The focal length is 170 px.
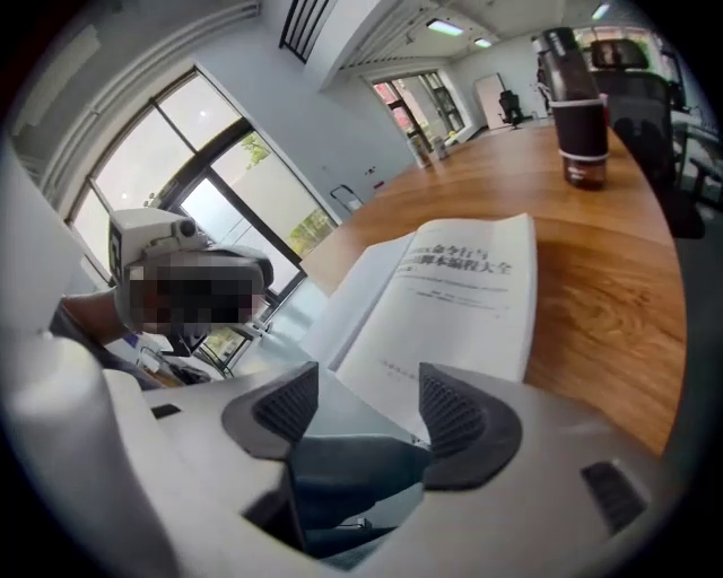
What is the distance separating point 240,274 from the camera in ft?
0.334

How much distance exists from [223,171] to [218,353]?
3095 mm

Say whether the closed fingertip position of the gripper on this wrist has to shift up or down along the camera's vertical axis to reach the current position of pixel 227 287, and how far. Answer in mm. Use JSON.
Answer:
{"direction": "up", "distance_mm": 50}

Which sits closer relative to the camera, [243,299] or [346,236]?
[243,299]

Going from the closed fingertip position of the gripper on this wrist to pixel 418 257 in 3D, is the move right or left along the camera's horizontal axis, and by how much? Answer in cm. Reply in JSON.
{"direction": "right", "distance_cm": 7.7}

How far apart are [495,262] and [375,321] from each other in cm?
15.0

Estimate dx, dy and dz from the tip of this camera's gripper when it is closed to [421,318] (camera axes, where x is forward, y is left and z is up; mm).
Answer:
(57, -64, 17)

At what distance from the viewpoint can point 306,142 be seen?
6.920ft

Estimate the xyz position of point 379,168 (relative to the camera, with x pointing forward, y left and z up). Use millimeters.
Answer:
(2751, -255, 2077)

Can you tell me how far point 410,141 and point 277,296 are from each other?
2.924 metres

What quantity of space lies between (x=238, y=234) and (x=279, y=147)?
1460 millimetres

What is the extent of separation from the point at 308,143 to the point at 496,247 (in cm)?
305.4

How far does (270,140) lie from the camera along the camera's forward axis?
191.8 centimetres

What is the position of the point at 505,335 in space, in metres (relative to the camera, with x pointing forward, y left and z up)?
(0.111, -0.113, -0.042)

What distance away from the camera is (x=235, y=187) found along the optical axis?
6.700 ft

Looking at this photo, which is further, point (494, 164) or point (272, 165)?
point (272, 165)

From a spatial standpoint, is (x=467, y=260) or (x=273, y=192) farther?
(x=273, y=192)

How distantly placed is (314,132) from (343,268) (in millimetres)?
2936

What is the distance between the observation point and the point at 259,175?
2173mm

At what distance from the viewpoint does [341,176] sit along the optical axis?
8.256 ft

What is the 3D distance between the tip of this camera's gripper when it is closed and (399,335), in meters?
0.072

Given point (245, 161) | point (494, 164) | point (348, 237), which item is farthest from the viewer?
point (245, 161)

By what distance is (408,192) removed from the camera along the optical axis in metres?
0.567

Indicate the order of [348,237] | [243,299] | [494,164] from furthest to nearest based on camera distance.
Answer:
[348,237] → [494,164] → [243,299]

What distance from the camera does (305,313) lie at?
6.899 feet

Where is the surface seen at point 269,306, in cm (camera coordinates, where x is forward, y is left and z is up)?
(274.2, 167.1, -41.0)

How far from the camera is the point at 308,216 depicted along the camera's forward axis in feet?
9.050
